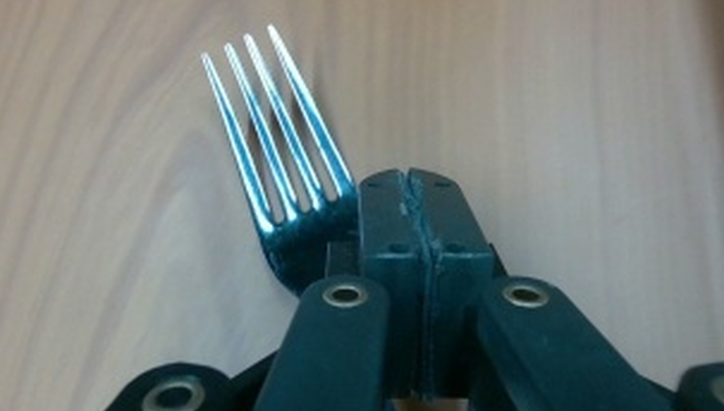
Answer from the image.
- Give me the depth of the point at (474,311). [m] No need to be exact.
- Roughly 0.08 metres
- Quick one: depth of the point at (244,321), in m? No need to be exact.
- Roughly 0.11 metres
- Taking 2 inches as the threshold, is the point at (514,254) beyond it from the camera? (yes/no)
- Yes
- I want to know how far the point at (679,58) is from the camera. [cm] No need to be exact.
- Roughly 12 centimetres
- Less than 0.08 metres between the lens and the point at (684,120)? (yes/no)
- No
